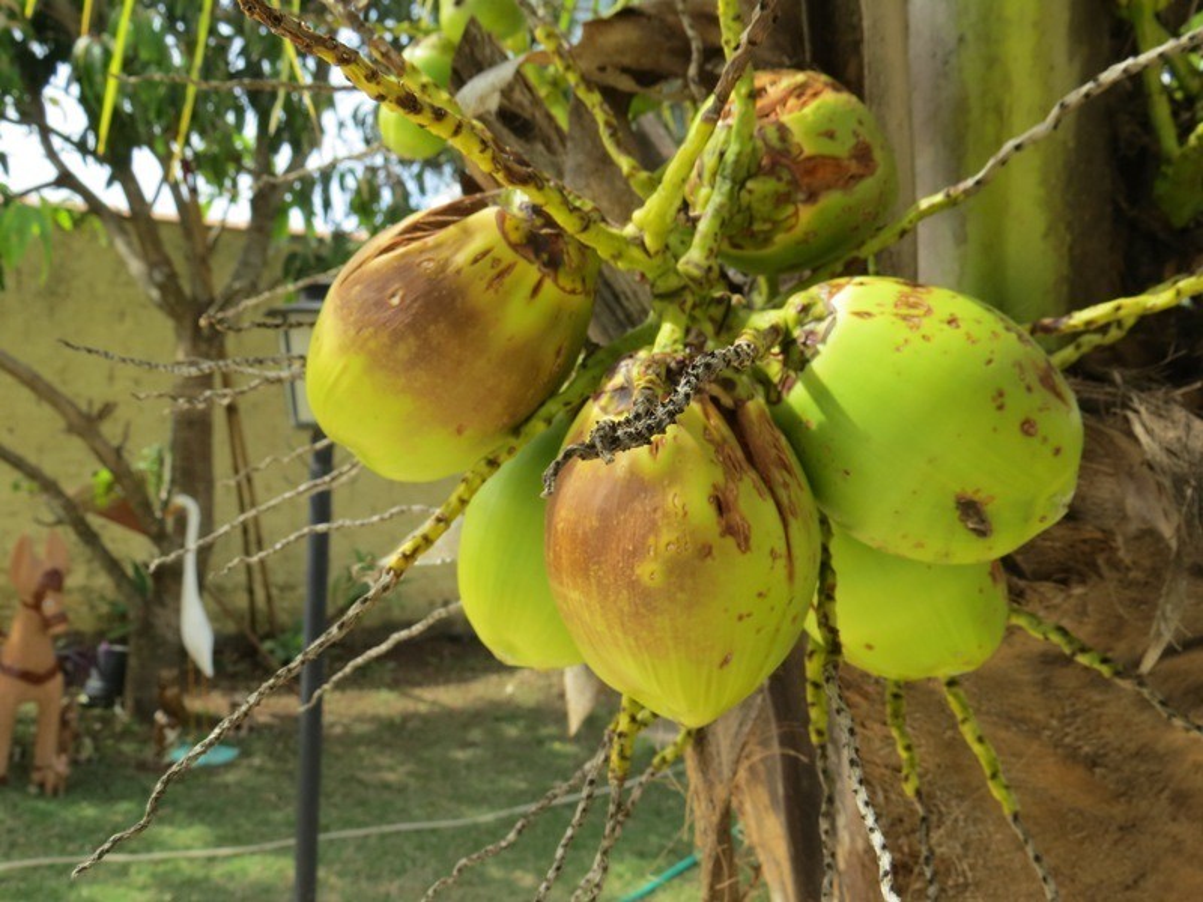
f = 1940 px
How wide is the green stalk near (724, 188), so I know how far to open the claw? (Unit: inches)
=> 0.9
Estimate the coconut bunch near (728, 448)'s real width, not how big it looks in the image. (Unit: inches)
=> 19.0
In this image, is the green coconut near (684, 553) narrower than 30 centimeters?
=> yes
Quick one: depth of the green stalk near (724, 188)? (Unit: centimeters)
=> 124.7
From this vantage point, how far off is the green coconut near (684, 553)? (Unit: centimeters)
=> 111.9
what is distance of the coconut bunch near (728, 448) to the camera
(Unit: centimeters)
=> 114.4
